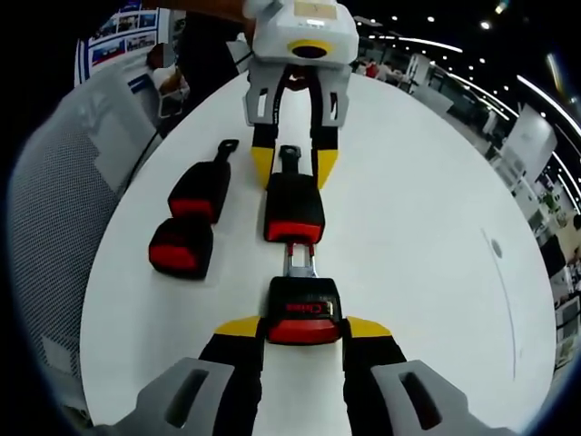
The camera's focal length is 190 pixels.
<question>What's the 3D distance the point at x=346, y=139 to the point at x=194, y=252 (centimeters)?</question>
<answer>31.2 centimeters</answer>
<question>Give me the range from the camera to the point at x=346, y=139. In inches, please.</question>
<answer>12.7 inches</answer>
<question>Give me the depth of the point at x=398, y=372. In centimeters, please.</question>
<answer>4.9 centimeters</answer>
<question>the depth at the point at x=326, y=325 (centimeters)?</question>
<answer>10.9 centimeters</answer>
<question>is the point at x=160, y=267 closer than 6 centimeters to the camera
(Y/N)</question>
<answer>N</answer>
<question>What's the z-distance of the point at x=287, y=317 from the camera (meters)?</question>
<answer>0.108 meters</answer>
